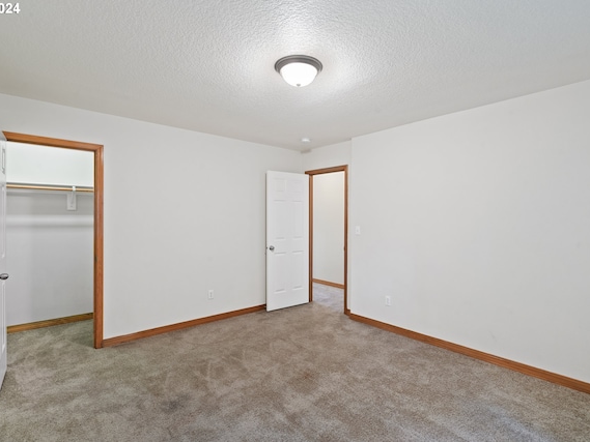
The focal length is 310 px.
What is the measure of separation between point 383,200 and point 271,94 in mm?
1895

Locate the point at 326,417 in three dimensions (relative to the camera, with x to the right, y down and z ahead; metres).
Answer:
(0.21, 1.34, 2.11)

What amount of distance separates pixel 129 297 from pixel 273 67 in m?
2.86

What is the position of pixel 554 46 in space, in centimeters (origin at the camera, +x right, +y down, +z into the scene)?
(162, -109, 189)

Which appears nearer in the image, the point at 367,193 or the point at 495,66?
the point at 495,66

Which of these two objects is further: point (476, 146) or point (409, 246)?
point (409, 246)

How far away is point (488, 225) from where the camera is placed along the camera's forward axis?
2899mm

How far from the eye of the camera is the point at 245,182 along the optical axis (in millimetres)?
4440

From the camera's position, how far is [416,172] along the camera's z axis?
3.48 m

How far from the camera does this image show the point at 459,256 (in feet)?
10.2

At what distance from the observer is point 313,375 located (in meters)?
2.67

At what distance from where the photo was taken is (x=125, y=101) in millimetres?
2966

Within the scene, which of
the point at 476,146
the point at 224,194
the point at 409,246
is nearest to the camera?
the point at 476,146

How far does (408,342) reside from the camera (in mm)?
3382

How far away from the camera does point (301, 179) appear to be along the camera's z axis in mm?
4866

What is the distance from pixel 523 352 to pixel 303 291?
2.93 m

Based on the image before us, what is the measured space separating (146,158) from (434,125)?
3230 millimetres

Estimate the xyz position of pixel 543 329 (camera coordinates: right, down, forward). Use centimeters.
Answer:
(212, 93, 257)

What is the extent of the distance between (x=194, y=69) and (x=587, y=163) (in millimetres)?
3094

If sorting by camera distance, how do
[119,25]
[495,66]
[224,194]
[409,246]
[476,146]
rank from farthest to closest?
[224,194] > [409,246] > [476,146] > [495,66] > [119,25]

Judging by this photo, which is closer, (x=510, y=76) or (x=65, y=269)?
(x=510, y=76)

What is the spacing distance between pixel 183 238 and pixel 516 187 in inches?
142

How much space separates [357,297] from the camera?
414 cm
